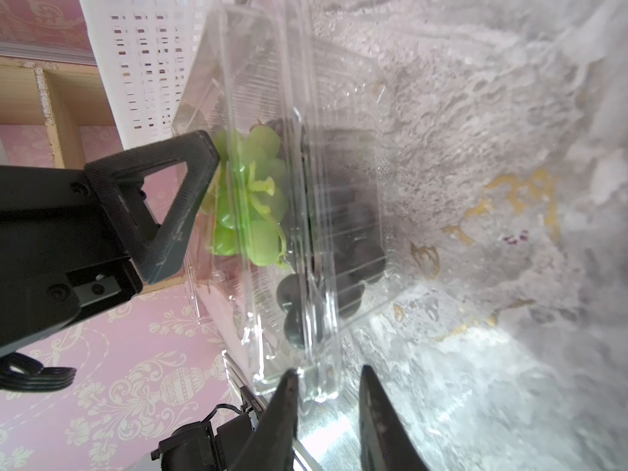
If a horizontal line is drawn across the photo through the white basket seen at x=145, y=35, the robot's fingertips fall below it.
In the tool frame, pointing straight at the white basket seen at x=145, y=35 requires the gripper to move up.
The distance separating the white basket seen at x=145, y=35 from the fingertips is 0.256 m.
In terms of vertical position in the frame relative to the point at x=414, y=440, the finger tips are further up.
